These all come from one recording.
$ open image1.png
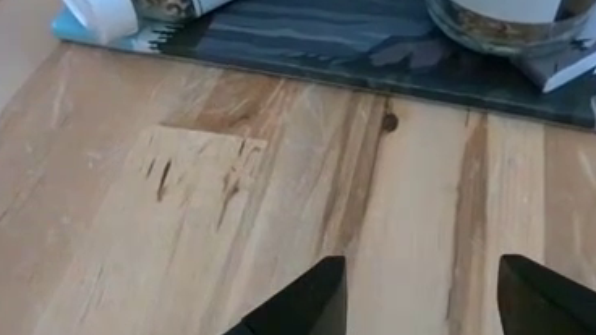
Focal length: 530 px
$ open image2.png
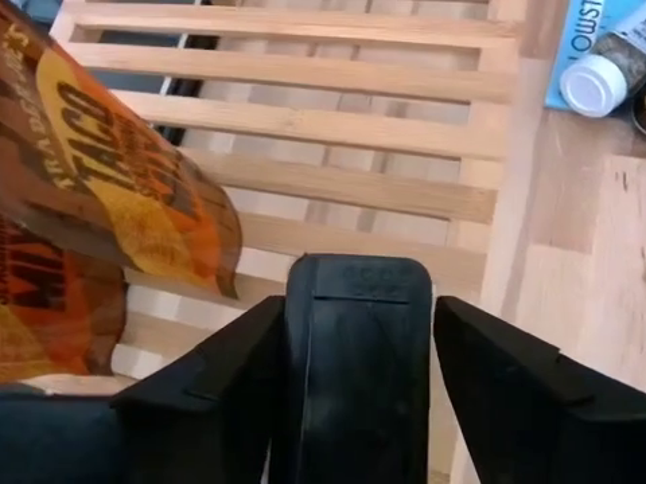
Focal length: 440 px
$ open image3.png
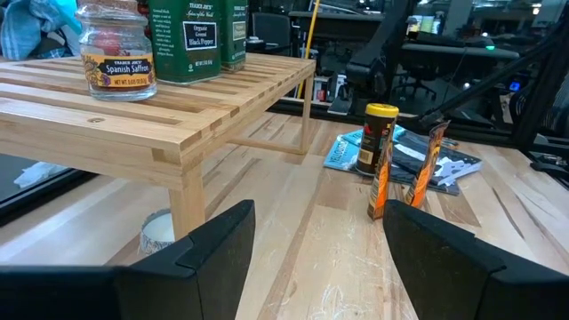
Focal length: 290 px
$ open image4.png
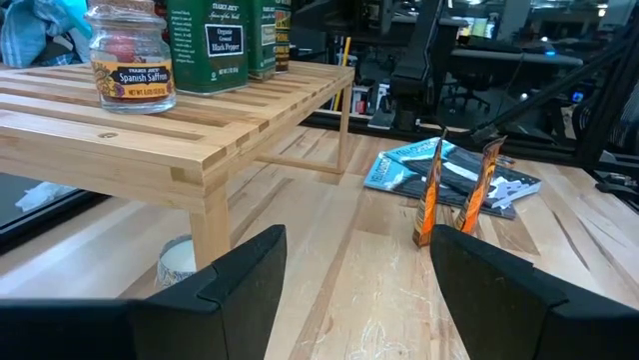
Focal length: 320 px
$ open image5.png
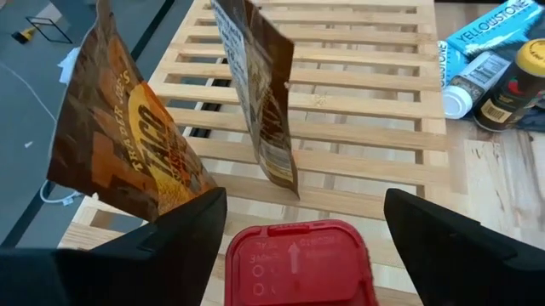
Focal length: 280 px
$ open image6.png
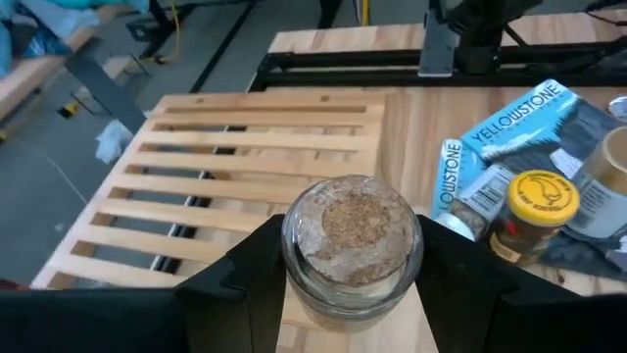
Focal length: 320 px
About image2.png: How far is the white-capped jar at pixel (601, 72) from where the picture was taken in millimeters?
303 millimeters
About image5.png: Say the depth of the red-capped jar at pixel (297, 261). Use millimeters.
85 millimeters
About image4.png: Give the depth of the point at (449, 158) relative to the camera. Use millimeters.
619 millimeters
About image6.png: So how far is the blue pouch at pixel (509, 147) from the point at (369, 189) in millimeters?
377 millimeters
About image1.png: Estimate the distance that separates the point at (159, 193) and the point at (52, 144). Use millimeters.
45 millimeters
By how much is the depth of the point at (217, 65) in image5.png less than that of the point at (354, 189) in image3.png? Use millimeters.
195 millimeters
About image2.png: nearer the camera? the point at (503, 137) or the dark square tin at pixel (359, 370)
the dark square tin at pixel (359, 370)
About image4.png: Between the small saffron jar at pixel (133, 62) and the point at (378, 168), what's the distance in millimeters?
446 millimeters
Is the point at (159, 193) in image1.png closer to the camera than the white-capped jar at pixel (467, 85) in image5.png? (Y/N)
Y
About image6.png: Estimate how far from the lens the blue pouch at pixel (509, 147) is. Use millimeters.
397 millimeters
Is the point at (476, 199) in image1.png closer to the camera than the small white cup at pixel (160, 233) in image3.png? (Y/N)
Y
